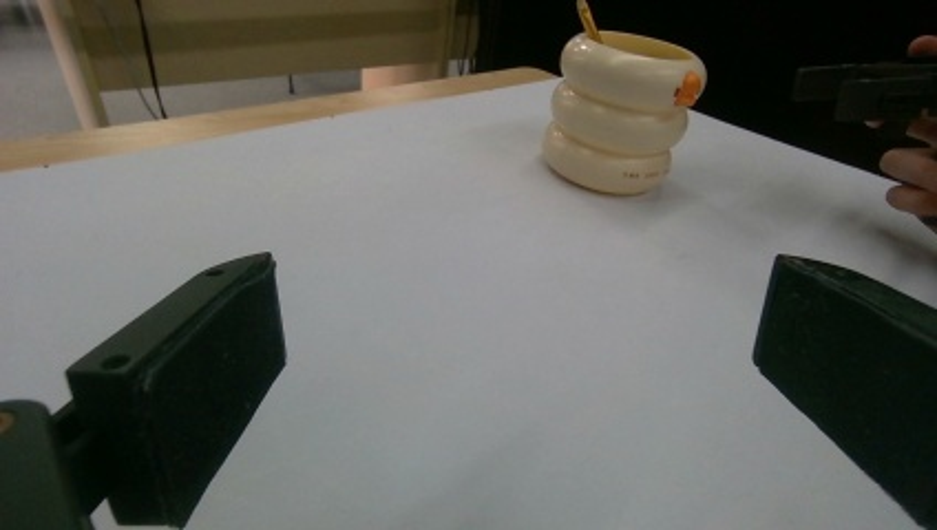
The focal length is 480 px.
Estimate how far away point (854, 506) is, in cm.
18.5
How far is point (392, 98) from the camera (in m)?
0.53
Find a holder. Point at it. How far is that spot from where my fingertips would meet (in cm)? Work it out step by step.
Where the fingertips would meet: at (511, 273), depth ~ 11.2 cm
Holder: at (619, 113), depth ~ 32.8 cm
Forward = object depth - fingertip depth = 32.8 - 11.2 = 21.6 cm
Right of the fingertips ~ 9.4 cm
Down from the fingertips ~ -10.6 cm
Straight-line distance = sqrt(forward**2 + right**2 + down**2) = sqrt(21.6**2 + 9.4**2 + (-10.6)**2) = 25.8 cm
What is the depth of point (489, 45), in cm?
150.5
